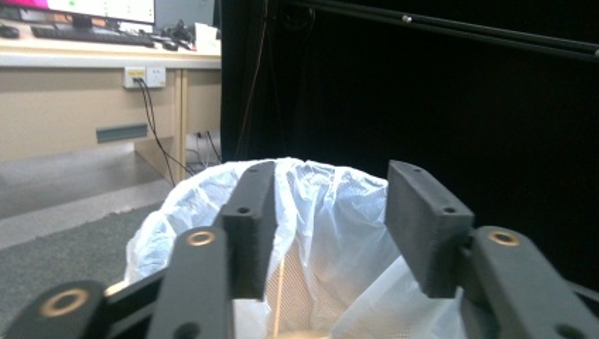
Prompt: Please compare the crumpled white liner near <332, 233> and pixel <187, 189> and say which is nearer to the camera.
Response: pixel <187, 189>

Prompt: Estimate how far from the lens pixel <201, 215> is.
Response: 22.7 cm

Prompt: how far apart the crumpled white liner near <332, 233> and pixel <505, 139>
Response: 82.2 cm

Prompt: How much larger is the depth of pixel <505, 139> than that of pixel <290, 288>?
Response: 55.4 cm

